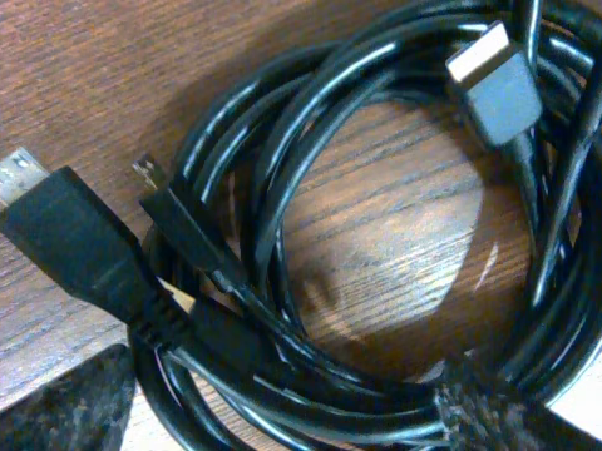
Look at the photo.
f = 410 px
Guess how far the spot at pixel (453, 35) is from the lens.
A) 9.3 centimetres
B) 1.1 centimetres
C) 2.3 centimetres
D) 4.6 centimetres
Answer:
A)
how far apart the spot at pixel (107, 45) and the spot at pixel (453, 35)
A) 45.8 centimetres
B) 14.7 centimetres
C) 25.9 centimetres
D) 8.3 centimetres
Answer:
D)
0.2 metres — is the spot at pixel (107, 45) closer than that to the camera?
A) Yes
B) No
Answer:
A)
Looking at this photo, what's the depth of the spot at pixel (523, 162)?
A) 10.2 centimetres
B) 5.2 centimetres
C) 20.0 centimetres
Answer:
A)
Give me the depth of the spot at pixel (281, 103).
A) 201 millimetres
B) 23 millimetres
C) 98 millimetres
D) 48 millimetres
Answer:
C)
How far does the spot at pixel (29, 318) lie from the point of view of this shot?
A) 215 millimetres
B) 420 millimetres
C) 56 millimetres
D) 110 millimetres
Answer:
D)
